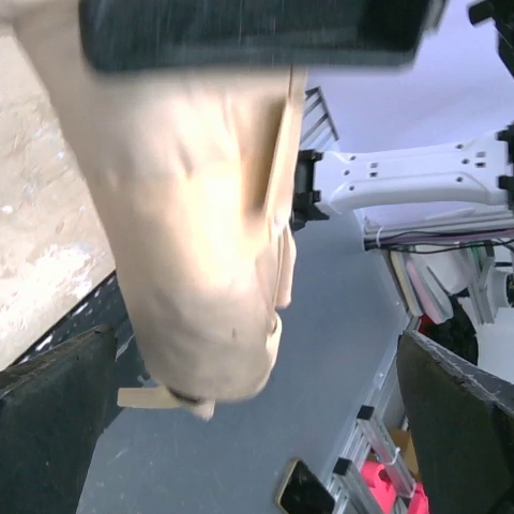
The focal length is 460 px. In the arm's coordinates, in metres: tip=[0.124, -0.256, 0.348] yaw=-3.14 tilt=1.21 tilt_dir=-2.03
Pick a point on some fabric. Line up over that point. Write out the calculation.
Fabric: pixel (181, 136)
Where the gripper would land: (256, 336)
Gap right in the picture: about -0.054 m
Gap up in the picture: about 0.042 m
Picture right, in the arm's axes = (cos(yaw), sin(yaw)) = (cos(-3.14), sin(-3.14)) = (-1.000, -0.002)
Picture up, in the arm's axes = (-sin(yaw), cos(yaw)) = (0.002, -1.000)
Move = gap right * picture right + gap up * picture up = -0.054 * (-1.000, -0.002) + 0.042 * (0.002, -1.000) = (0.054, -0.042) m
Target = tip + move = (0.124, -0.256) + (0.054, -0.042) = (0.178, -0.298) m
Length of the move = sqrt(0.054^2 + (-0.042)^2) = 0.068 m
Lined up before the move (within 0.02 m)? 0.068 >= 0.02, so no
